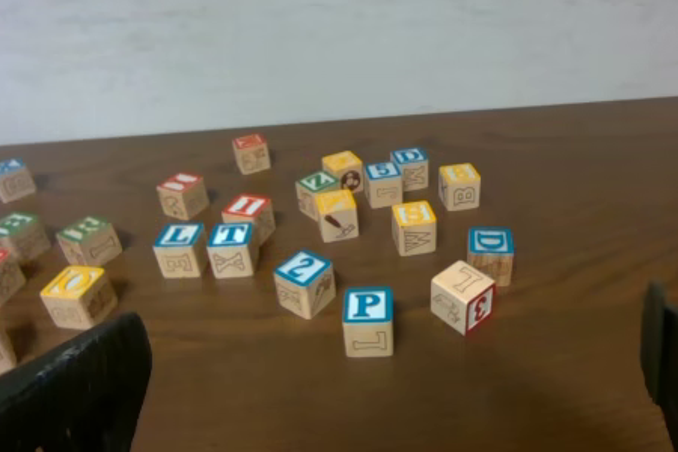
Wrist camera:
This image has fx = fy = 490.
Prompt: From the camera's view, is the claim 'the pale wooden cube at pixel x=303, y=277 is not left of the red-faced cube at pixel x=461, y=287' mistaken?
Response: Yes.

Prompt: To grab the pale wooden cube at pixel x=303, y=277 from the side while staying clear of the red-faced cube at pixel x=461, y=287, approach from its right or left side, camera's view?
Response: Left.

